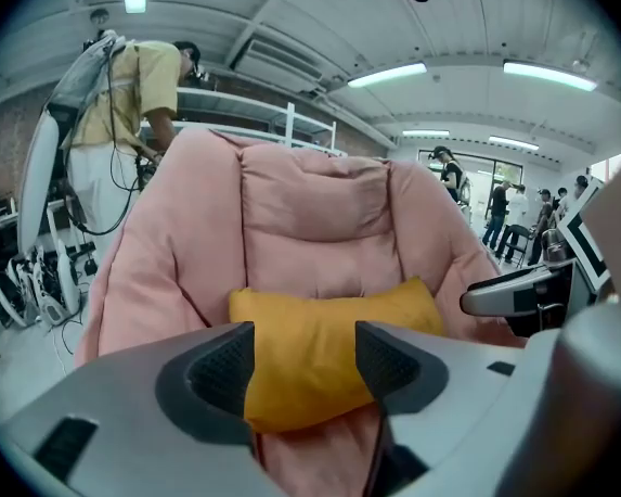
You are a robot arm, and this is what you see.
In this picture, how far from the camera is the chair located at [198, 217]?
approx. 185 millimetres
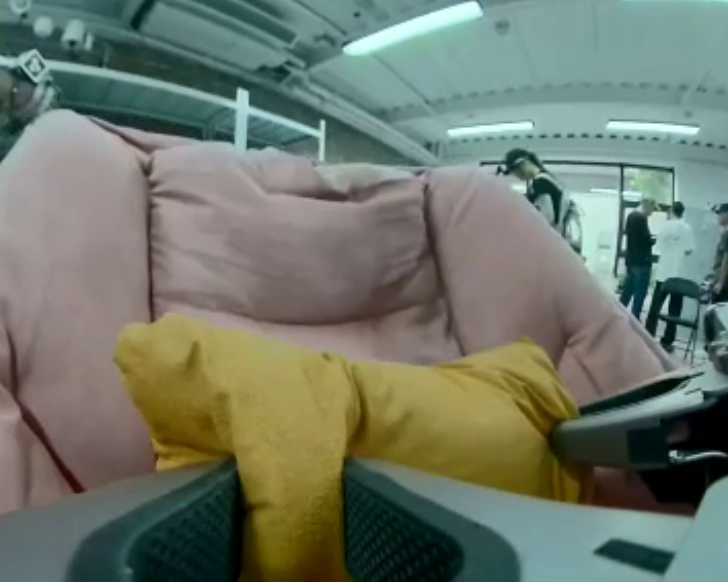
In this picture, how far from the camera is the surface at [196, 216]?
approx. 260 millimetres
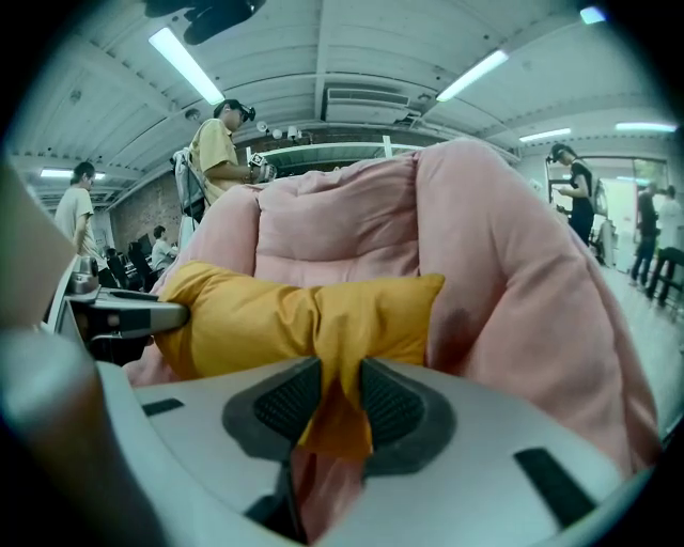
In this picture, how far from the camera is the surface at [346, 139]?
approx. 2346 millimetres
